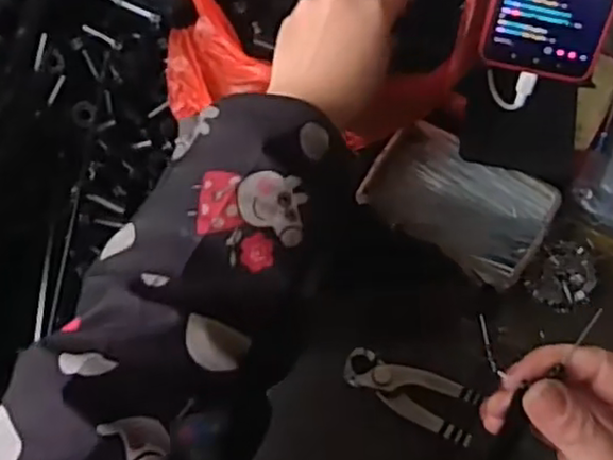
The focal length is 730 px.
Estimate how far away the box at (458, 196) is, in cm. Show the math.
Edges: (378, 155), (539, 248)
Physical span across the line of sight ~ 13.5 cm
Span in the image = sqrt((539 - 378)**2 + (248 - 155)**2) = 186 px
Distance = focal length * physical span / span in the image = 730 * 13.5 / 186 = 53.0 cm
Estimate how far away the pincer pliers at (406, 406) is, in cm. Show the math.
Edges: (343, 369), (472, 434)
Physical span across the line of sight ~ 9.4 cm
Span in the image = sqrt((472 - 343)**2 + (434 - 369)**2) = 144 px
Distance = focal length * physical span / span in the image = 730 * 9.4 / 144 = 47.7 cm
